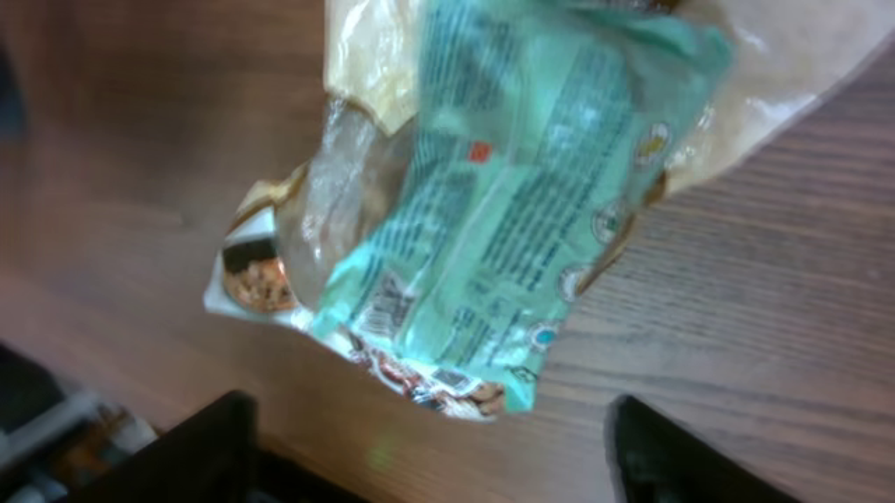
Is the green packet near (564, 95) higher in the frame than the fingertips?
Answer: Yes.
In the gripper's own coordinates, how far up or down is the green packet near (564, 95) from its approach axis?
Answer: Shift 6.0 centimeters up.
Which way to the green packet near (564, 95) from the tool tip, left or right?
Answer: I'm going with right.
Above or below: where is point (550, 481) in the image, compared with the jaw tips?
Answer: Point (550, 481) appears below the jaw tips in the image.
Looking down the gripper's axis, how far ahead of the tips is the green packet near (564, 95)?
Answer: Something like 3.7 centimeters.
